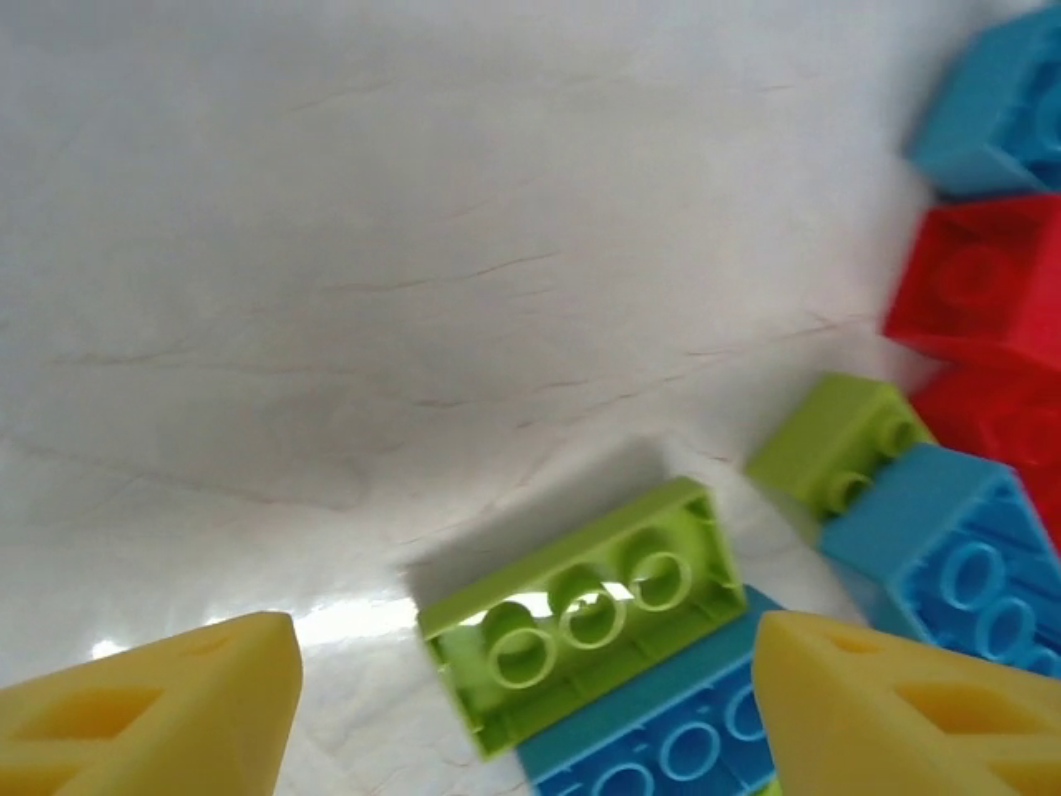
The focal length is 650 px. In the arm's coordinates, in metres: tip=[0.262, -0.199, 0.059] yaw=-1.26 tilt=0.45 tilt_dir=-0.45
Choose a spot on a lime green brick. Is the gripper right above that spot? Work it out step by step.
Lime green brick: pixel (581, 606)
Where the gripper would land: (459, 547)
Gap right in the picture ≈ 0.022 m
Gap up in the picture ≈ -0.010 m
Picture right, in the arm's axes = (cos(yaw), sin(yaw)) = (cos(-1.26), sin(-1.26)) = (0.306, -0.952)
Picture up, in the arm's axes = (-sin(yaw), cos(yaw)) = (0.952, 0.306)
Move = gap right × picture right + gap up × picture up = 0.022 × (0.306, -0.952) + (-0.010) × (0.952, 0.306) = (-0.003, -0.024) m
New position = tip + move = (0.262, -0.199) + (-0.003, -0.024) = (0.259, -0.223) m
Length of the move = √((-0.003)² + (-0.024)²) = 0.024 m
Lined up (within 0.02 m)? 0.024 ≥ 0.02, so no
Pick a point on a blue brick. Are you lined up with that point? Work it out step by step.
Blue brick: pixel (663, 755)
Where the gripper would land: (459, 547)
Gap right in the picture ≈ 0.036 m
Gap up in the picture ≈ -0.040 m
Picture right, in the arm's axes = (cos(yaw), sin(yaw)) = (cos(-1.26), sin(-1.26)) = (0.306, -0.952)
Picture up, in the arm's axes = (-sin(yaw), cos(yaw)) = (0.952, 0.306)
Move = gap right × picture right + gap up × picture up = 0.036 × (0.306, -0.952) + (-0.040) × (0.952, 0.306) = (-0.027, -0.047) m
New position = tip + move = (0.262, -0.199) + (-0.027, -0.047) = (0.235, -0.246) m
Length of the move = √((-0.027)² + (-0.047)²) = 0.054 m
Lined up (within 0.02 m)? 0.054 ≥ 0.02, so no
